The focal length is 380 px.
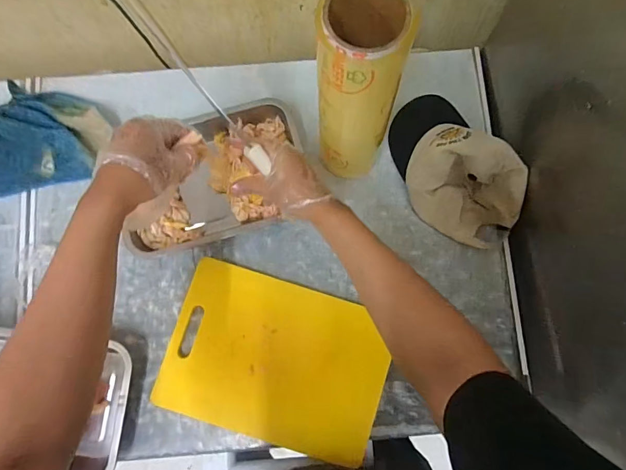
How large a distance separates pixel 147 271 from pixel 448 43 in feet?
2.769

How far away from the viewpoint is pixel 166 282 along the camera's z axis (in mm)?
652

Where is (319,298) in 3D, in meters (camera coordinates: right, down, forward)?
(0.012, 0.103, 0.611)

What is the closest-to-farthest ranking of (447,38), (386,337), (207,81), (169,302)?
(386,337) < (169,302) < (207,81) < (447,38)

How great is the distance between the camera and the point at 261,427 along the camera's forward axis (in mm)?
603

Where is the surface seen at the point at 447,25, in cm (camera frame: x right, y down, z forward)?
(31.2, -48.0, 89.8)

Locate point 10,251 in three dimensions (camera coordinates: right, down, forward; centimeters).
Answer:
(-50.8, 2.9, 67.1)

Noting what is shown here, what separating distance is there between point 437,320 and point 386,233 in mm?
302

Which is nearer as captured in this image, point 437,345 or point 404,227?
point 437,345

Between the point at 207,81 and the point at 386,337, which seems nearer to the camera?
the point at 386,337

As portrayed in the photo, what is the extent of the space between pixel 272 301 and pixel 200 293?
0.119 meters

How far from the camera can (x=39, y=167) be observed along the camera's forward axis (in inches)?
27.22

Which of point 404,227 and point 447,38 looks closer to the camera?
point 404,227

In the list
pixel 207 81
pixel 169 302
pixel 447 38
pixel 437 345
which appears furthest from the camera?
pixel 447 38

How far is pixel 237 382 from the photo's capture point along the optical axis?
609mm

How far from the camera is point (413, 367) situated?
15.20 inches

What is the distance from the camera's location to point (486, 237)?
640mm

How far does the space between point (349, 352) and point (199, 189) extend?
38.2 cm

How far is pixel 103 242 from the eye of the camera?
0.364 metres

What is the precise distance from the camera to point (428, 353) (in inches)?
14.89

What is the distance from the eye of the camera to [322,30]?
382 millimetres

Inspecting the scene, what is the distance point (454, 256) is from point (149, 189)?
1.577 ft

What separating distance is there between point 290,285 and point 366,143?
24.9 cm
